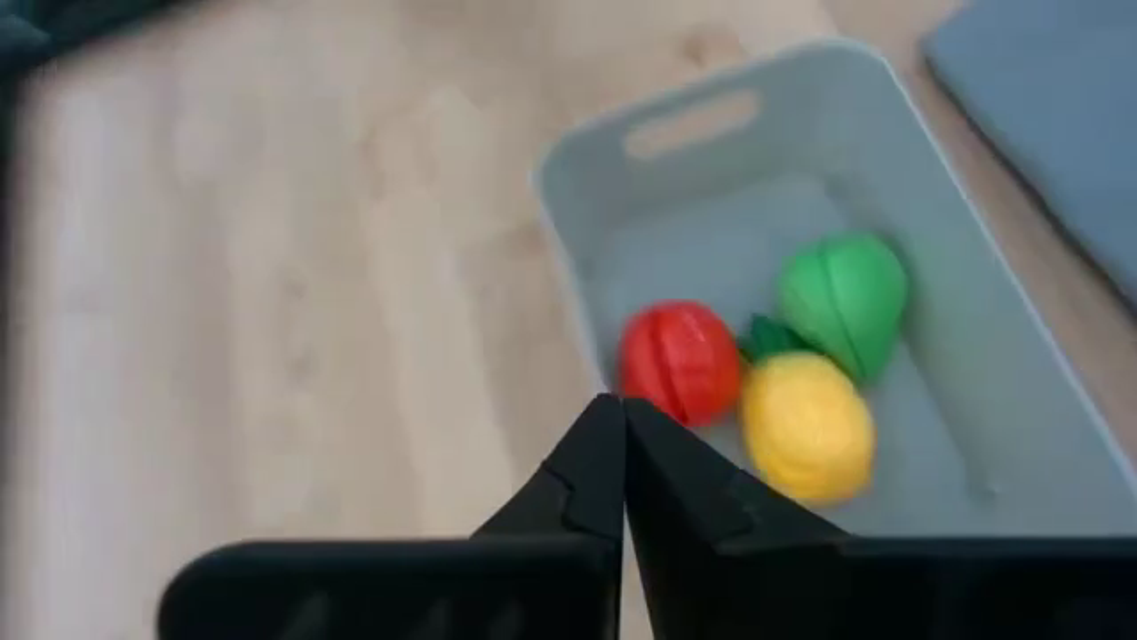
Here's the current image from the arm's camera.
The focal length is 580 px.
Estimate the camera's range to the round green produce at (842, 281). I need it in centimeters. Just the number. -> 22.6
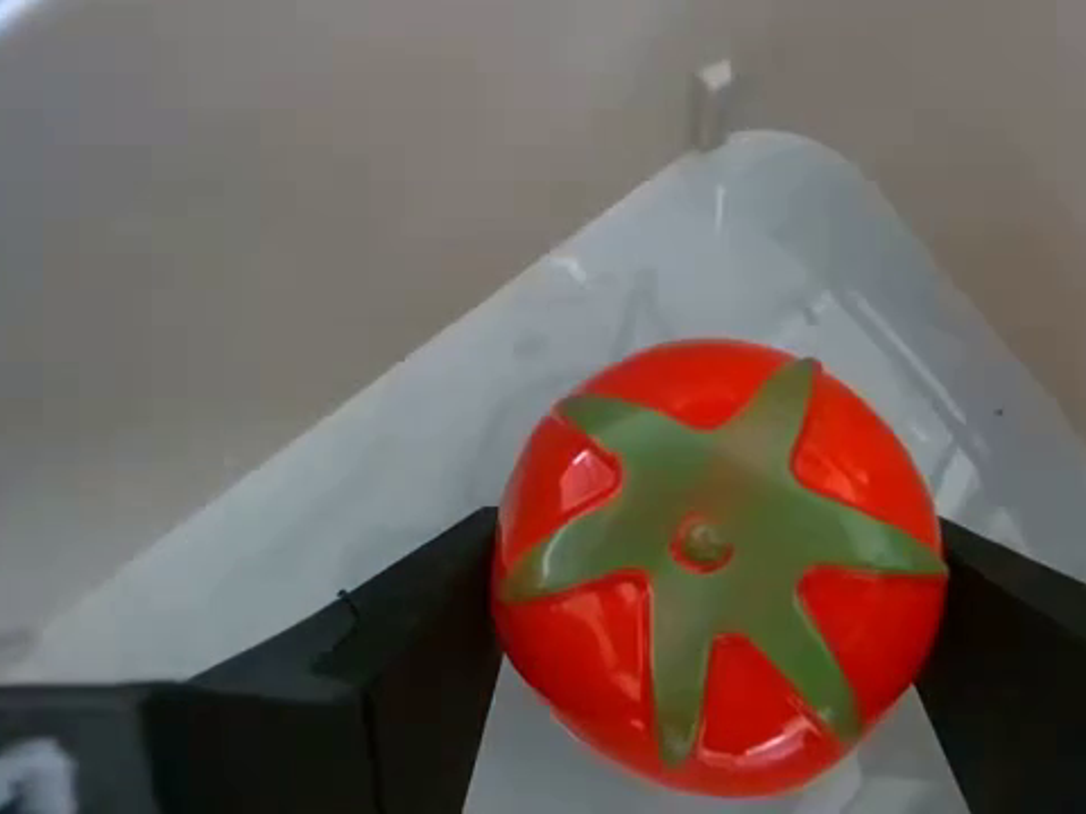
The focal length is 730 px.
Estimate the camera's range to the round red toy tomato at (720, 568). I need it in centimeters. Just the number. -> 6.7
